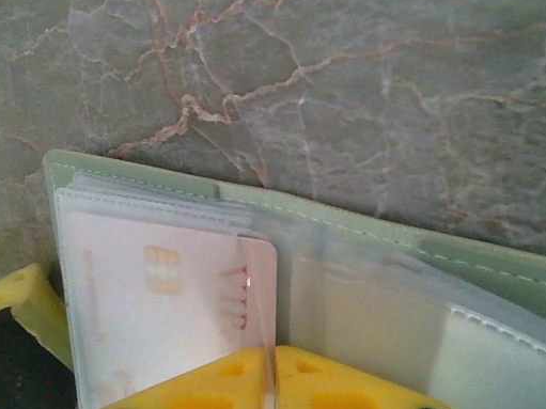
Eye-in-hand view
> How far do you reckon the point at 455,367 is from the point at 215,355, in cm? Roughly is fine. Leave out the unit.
6
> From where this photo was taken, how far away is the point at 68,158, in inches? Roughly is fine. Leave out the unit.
5
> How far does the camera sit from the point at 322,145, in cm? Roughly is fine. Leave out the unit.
8
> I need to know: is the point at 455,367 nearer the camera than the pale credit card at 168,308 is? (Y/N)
Y
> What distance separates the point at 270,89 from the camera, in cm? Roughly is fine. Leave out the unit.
8
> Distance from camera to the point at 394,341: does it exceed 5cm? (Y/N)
Y
